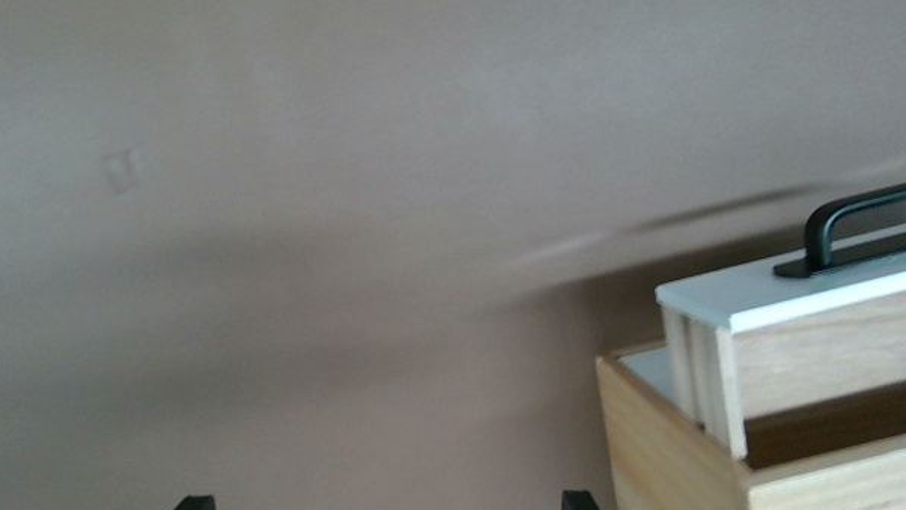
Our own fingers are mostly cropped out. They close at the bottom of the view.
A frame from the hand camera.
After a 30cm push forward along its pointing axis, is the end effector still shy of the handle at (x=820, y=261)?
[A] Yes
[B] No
B

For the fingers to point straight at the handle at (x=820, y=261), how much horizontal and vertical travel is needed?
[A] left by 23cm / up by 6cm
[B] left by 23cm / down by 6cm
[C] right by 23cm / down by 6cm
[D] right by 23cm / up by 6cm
D

